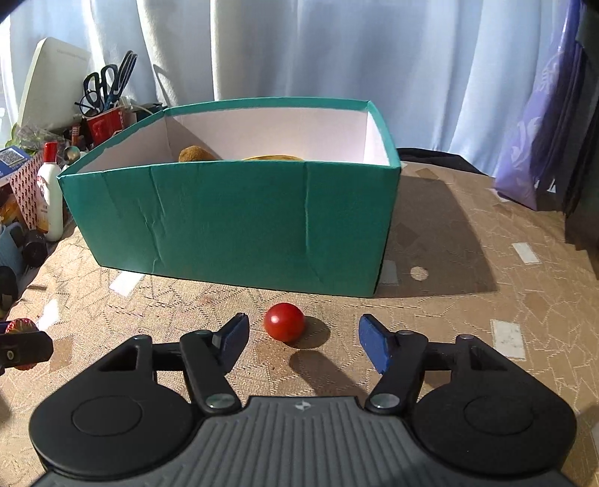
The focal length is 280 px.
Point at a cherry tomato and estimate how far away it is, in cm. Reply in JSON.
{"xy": [284, 321], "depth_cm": 17.9}
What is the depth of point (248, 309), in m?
0.211
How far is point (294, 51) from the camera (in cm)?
40.1
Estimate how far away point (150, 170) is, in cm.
16.1
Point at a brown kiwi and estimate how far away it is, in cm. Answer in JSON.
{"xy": [195, 153], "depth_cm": 29.8}
